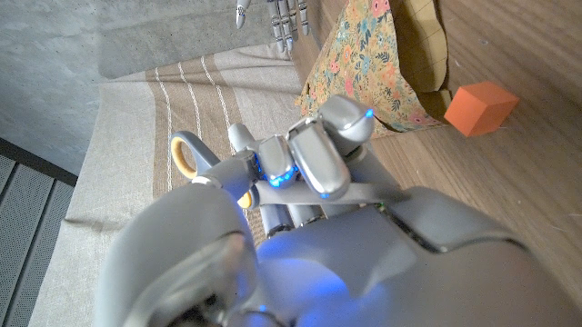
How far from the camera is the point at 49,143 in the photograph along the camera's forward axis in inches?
45.33

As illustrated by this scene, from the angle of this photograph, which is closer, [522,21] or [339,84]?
[522,21]

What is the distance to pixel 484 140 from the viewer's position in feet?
0.573

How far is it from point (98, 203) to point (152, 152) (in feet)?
0.688

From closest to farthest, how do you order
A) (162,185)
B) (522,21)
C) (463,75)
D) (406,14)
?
(522,21), (463,75), (406,14), (162,185)

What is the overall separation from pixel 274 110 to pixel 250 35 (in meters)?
0.416

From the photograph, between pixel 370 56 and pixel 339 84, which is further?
pixel 339 84

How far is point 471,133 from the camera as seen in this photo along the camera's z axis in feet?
0.529

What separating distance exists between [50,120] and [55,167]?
0.407 metres

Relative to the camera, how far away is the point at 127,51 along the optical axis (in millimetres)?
887

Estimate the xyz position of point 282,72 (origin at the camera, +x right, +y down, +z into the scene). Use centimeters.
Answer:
(-2.2, -40.4, 92.2)

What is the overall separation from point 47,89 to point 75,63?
8.21 inches

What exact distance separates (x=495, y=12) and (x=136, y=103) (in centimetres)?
106.2

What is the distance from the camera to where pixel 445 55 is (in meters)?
0.192

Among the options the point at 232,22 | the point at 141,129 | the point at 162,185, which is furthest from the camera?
the point at 232,22

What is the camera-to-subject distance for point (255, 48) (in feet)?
3.247

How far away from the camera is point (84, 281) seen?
1.742ft

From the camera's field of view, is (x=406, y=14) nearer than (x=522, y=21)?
No

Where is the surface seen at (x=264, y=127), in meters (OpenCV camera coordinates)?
(-0.086, -0.141, 0.757)

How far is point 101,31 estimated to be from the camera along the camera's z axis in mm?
811

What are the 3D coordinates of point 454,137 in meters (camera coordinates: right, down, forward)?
(0.167, -0.028, 0.202)

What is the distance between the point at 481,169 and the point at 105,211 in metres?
0.871

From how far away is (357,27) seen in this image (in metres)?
0.251
